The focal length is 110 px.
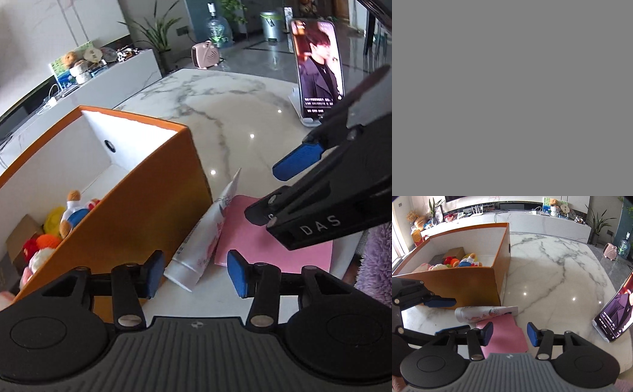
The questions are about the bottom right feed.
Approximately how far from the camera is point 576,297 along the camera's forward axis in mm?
245

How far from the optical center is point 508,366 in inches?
1.83

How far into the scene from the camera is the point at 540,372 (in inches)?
1.66

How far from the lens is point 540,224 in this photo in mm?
1317

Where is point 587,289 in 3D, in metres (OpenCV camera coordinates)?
(0.210, -0.021, 0.258)

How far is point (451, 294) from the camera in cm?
18.4

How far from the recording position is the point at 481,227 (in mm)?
271

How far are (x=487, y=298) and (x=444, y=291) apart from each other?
0.269 ft

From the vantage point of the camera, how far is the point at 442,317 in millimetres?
220

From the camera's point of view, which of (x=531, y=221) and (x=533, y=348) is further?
(x=531, y=221)

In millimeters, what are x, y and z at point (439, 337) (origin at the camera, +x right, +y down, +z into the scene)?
(-59, 33, 77)

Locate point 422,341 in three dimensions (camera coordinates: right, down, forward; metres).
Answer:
(-0.093, 0.046, 0.086)

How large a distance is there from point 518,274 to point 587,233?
1732 mm

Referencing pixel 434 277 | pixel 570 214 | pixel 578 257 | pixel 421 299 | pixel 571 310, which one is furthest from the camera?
pixel 570 214

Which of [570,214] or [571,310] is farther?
[570,214]

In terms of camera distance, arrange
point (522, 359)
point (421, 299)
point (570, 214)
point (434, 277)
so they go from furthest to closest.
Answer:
point (570, 214) > point (434, 277) > point (421, 299) > point (522, 359)

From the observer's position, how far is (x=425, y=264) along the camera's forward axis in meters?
0.249

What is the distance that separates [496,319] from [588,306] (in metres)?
0.219

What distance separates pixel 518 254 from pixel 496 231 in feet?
0.365

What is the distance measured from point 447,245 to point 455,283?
0.259 m

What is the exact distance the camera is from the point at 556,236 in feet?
4.611

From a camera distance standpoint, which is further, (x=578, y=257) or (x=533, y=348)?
(x=578, y=257)

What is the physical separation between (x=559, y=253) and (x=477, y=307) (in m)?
0.347
